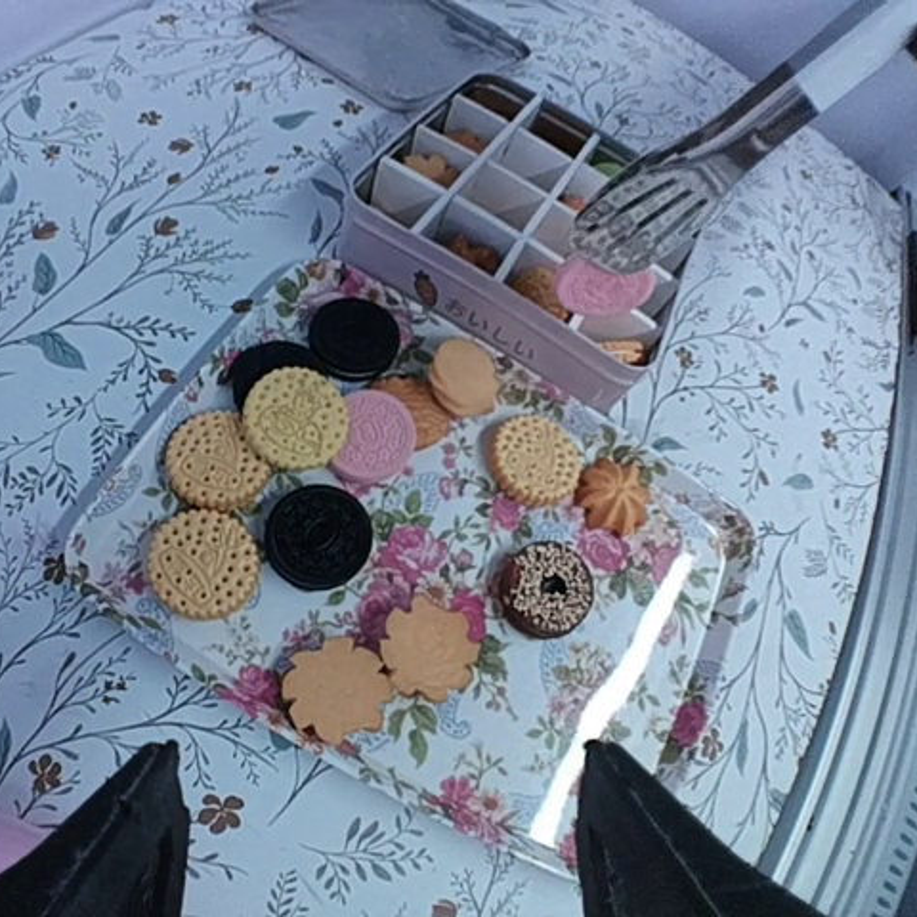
Getting the TCP in line with the pink divided box at <541, 157> takes 9.9 cm right and 9.3 cm up.
With respect to the gripper tips, the lateral displacement of the flowered rectangular tray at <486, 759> is 4.5 cm right.
Measured along the approach axis, the fingertips are short of the pink divided box at <541, 157> by 35.2 cm.
The approach depth from the fingertips to the flowered rectangular tray is about 11.4 cm.
